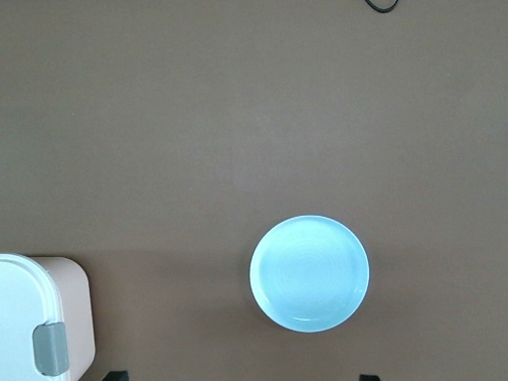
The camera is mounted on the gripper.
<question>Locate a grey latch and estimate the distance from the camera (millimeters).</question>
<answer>x=49, y=348, 473 millimetres</answer>
